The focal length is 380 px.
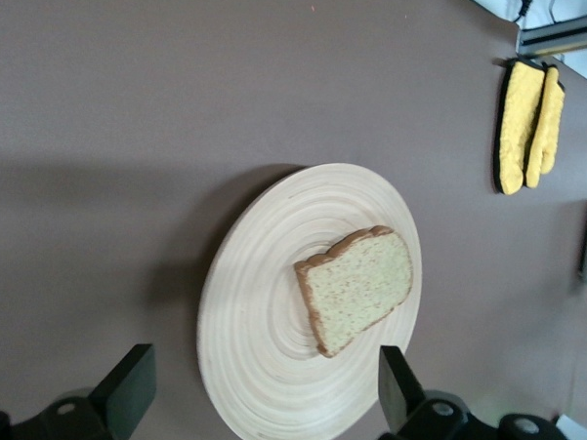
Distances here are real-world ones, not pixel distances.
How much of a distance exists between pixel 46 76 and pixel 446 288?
1.935 feet

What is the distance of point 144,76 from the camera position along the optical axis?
292 millimetres

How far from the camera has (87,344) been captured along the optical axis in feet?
0.95

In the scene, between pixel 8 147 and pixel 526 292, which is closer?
pixel 8 147

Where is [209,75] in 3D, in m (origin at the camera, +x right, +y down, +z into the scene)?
(-0.072, -0.124, 0.324)

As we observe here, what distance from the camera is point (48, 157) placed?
0.850ft

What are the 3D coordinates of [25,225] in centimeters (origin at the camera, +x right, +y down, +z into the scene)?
(-18.3, 0.4, 25.5)

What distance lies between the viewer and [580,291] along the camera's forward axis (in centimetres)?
110.4

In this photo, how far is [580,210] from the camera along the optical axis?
101.3cm

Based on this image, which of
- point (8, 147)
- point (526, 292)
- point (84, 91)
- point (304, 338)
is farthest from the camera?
point (526, 292)

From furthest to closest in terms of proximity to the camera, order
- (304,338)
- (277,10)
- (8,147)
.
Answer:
1. (304,338)
2. (277,10)
3. (8,147)

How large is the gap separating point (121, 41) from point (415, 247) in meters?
0.38

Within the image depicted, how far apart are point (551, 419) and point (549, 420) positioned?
0.01 m

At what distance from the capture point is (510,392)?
2.773 feet

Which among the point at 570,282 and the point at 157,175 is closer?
the point at 157,175

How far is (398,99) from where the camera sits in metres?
0.48

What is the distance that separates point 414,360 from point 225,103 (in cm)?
47.4

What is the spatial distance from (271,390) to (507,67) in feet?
2.11

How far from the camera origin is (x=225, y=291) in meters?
0.32

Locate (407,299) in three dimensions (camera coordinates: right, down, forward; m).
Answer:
(0.144, 0.100, 0.477)

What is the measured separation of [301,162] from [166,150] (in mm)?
145

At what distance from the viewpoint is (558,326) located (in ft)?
3.31

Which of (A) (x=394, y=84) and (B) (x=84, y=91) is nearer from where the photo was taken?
(B) (x=84, y=91)
